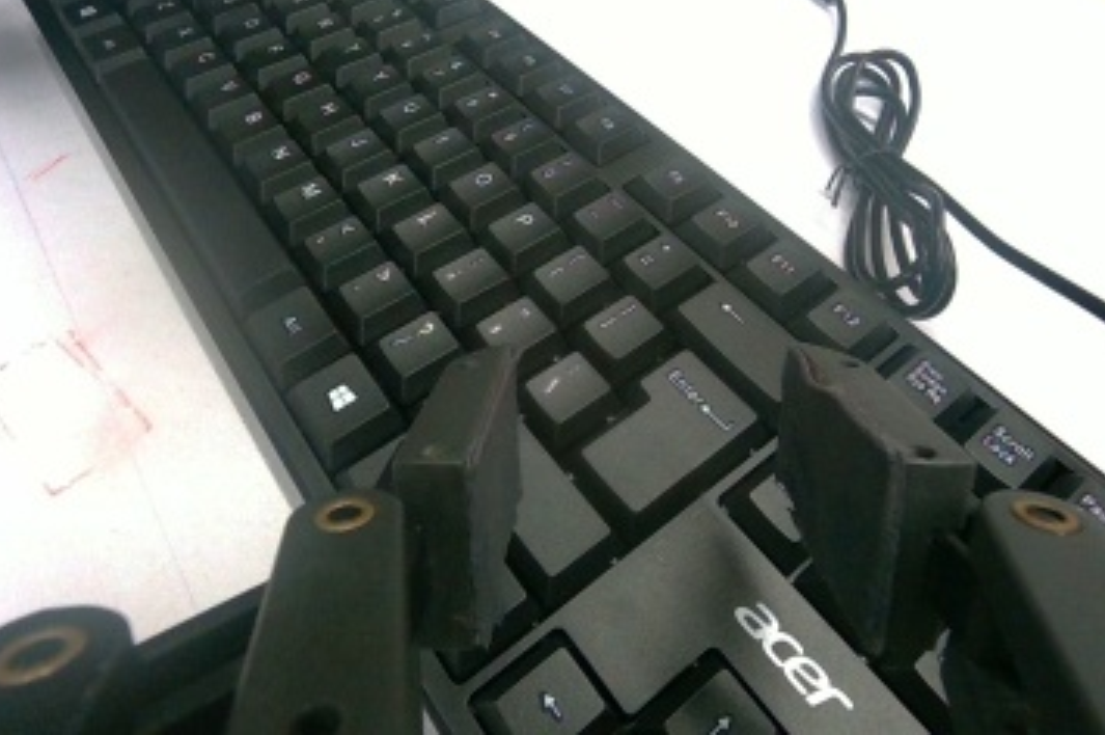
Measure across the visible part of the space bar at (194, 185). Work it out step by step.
Actual span ≈ 1.7 cm
Opposite edges: (168, 202), (226, 165)
Apparent span = √((226 − 168)² + (202 − 165)²) = 69 px
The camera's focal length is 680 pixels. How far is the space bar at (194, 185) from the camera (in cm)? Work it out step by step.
Distance = focal length × actual span / apparent span = 680 × 1.7 / 69 = 16.8 cm
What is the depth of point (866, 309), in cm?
15.1
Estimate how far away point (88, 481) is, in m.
0.148
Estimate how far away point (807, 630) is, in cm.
11.8
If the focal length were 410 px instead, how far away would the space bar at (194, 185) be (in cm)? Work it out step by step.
Distance = focal length × actual span / apparent span = 410 × 1.7 / 69 = 10.1 cm
